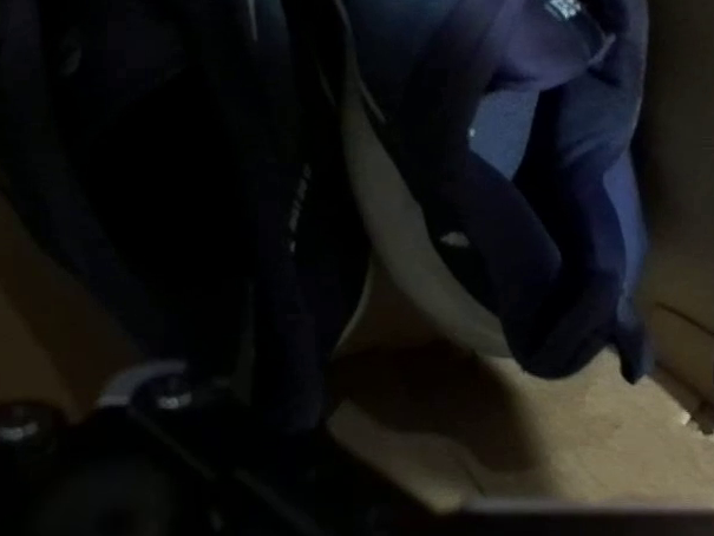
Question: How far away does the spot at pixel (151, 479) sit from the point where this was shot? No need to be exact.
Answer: about 0.11 m

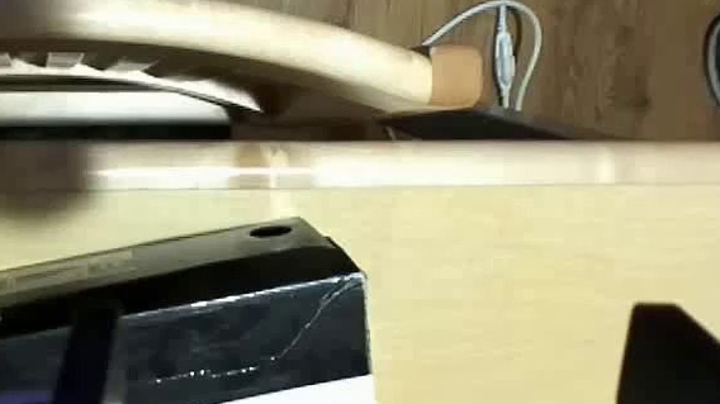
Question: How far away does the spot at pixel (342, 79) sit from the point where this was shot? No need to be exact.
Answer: about 0.47 m

